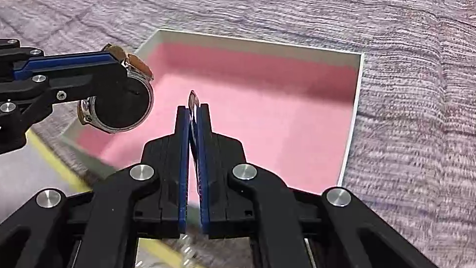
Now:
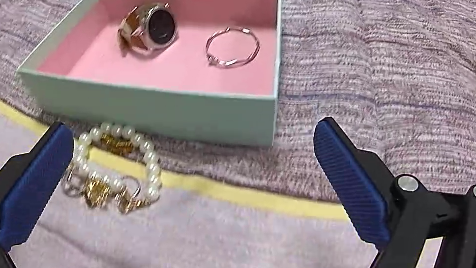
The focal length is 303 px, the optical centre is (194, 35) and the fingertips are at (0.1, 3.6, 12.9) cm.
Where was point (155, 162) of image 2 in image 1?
[191, 258]
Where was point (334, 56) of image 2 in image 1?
[407, 152]
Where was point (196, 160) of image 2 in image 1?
[233, 261]
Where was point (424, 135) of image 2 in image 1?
[469, 263]
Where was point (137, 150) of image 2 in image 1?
[176, 237]
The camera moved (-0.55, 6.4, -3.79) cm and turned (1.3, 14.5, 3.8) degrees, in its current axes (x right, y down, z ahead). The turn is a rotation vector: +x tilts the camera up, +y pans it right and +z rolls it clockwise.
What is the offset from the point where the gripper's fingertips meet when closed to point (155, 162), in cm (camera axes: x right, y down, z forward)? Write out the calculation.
Same point in image 1: (191, 258)
Lens distortion: too large to triangulate
Depth ≈ 18.5 cm
Right of the camera ≈ -2.5 cm
Down from the camera ≈ 8.3 cm
From the fingertips = (right, down, depth) − fingertips = (-2.5, 8.3, 18.5) − (0.1, 3.6, 12.9) = (-2.6, 4.7, 5.6) cm
Would closing now pinch that exact spot? no
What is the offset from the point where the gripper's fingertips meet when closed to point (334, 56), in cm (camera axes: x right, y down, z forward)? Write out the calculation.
Same point in image 1: (407, 152)
Lens distortion: too large to triangulate
Depth ≈ 24.2 cm
Right of the camera ≈ 12.1 cm
Down from the camera ≈ 1.8 cm
From the fingertips = (right, down, depth) − fingertips = (12.1, 1.8, 24.2) − (0.1, 3.6, 12.9) = (12.0, -1.8, 11.3) cm
Would closing now pinch that exact spot? no
